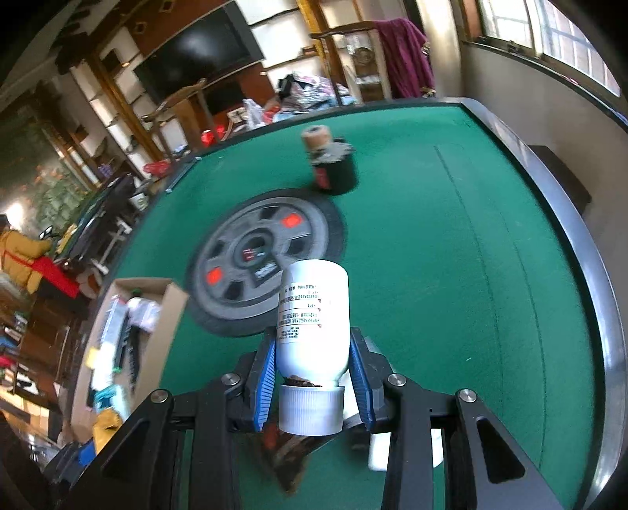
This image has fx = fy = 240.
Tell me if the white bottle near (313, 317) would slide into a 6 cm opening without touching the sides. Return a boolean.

True

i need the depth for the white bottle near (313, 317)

About 10.0 cm.

